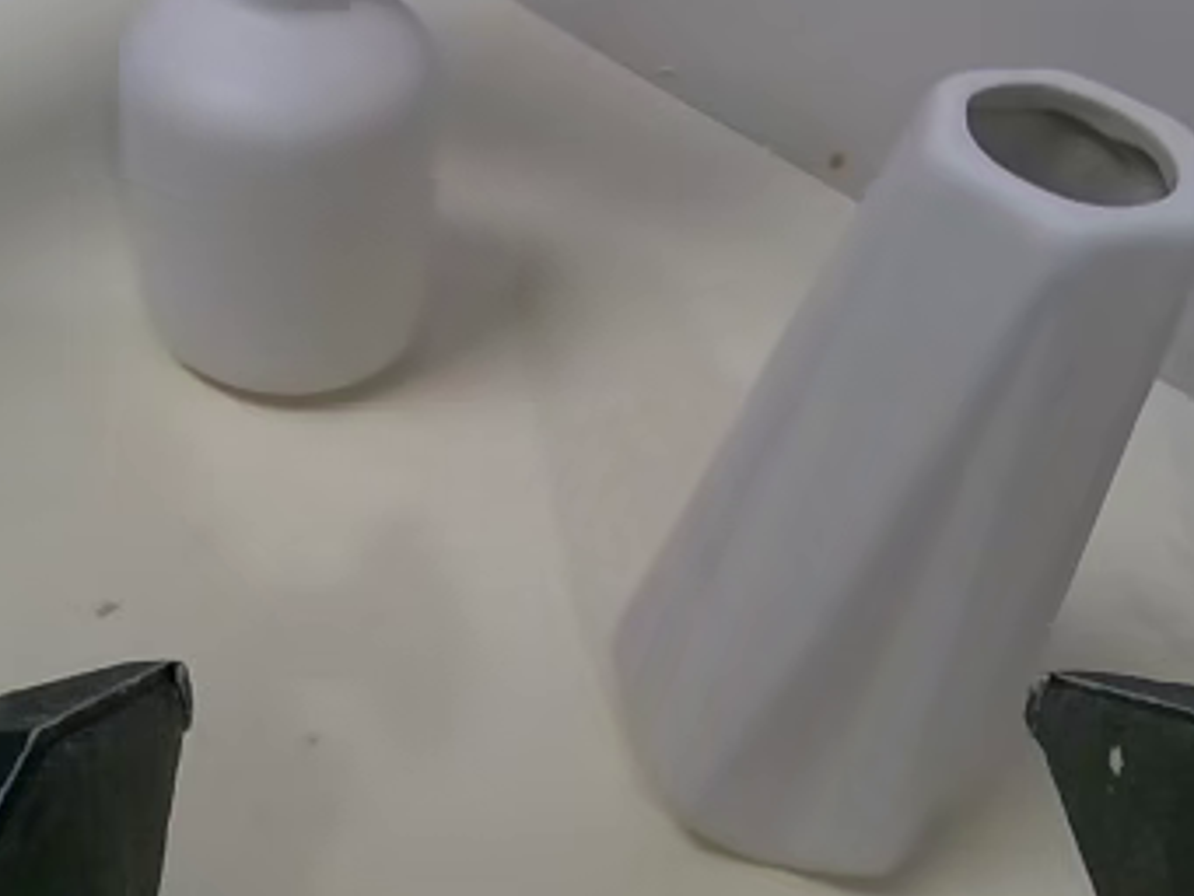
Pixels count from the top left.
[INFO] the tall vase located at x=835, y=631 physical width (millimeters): 61
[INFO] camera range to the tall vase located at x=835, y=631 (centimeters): 24
